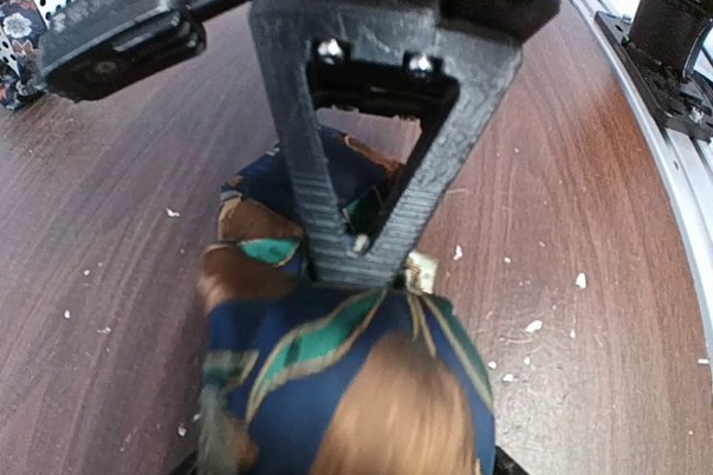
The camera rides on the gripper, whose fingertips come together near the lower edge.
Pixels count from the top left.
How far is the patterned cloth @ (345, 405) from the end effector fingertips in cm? 3.9 centimeters.
